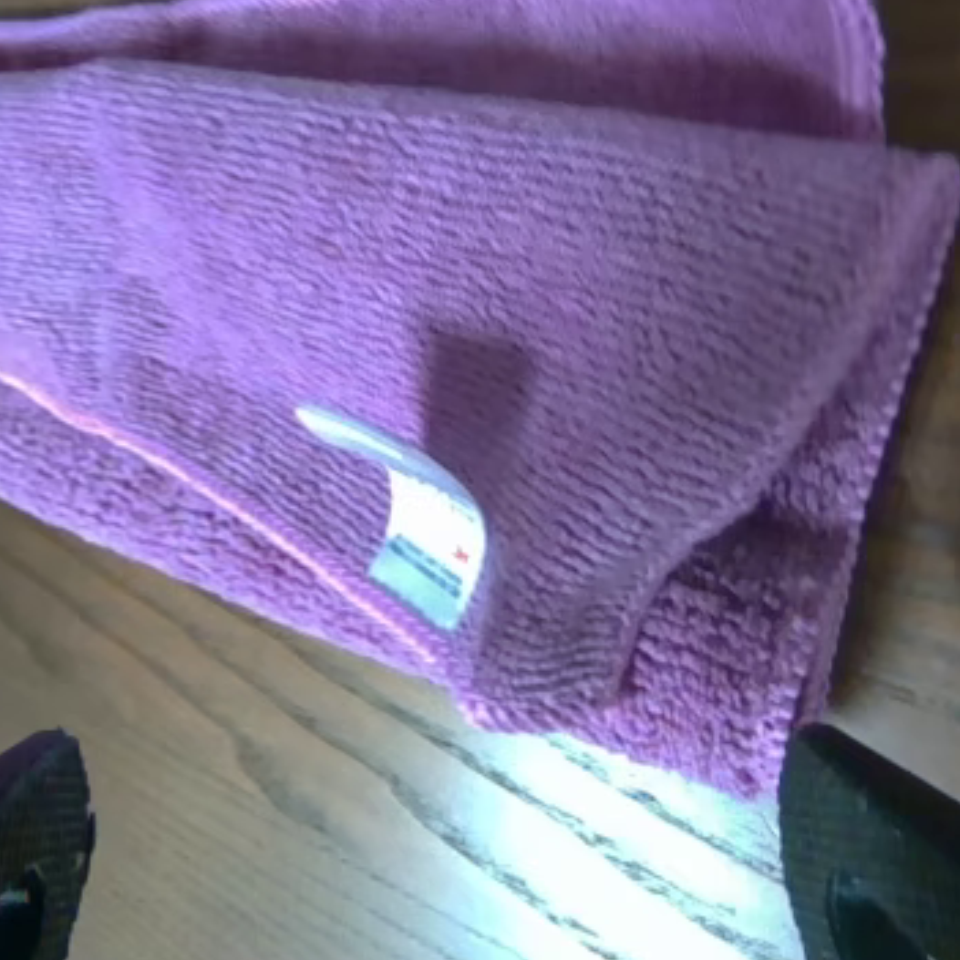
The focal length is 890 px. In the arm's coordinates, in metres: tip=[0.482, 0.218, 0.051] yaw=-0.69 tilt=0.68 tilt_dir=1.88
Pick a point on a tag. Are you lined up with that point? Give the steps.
Tag: at (425, 567)
Going straight down, the gripper lands at: (522, 732)
Error right in the picture ≈ -0.020 m
Error up in the picture ≈ 0.018 m
Picture right, in the arm's axes = (cos(yaw), sin(yaw)) = (cos(-0.69), sin(-0.69)) = (0.771, -0.637)
Picture up, in the arm's axes = (-sin(yaw), cos(yaw)) = (0.637, 0.771)
Move = error right × picture right + error up × picture up = -0.020 × (0.771, -0.637) + 0.018 × (0.637, 0.771) = (-0.004, 0.027) m
New position = tip + move = (0.482, 0.218) + (-0.004, 0.027) = (0.478, 0.245) m
Length of the move = √((-0.004)² + 0.027²) = 0.027 m
Lined up (within 0.02 m)? 0.027 ≥ 0.02, so no
